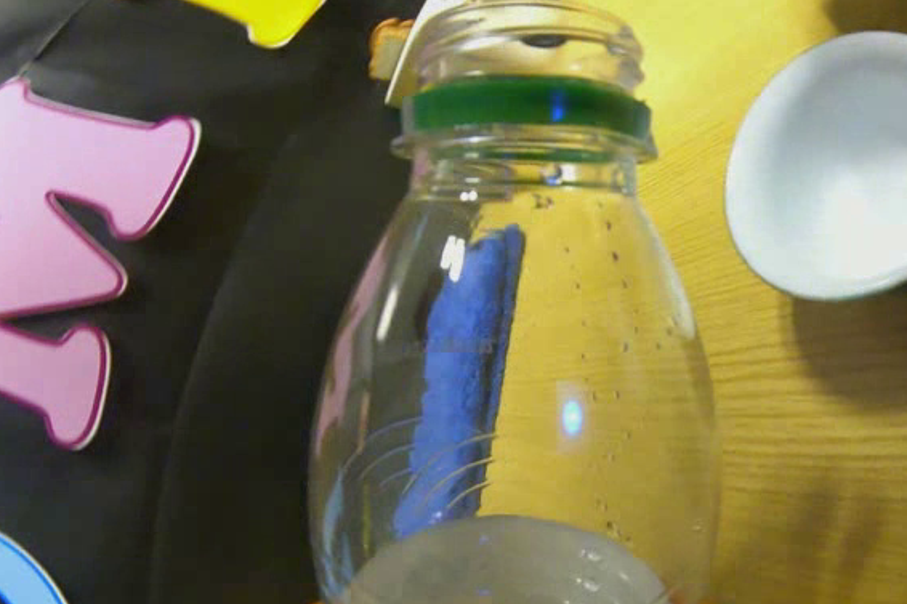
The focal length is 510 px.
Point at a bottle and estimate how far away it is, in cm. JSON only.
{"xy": [515, 433], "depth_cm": 6.4}
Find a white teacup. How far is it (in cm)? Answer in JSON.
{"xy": [864, 161], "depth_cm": 12.9}
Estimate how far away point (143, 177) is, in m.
0.395
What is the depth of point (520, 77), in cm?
6.1
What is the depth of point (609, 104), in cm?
6.3
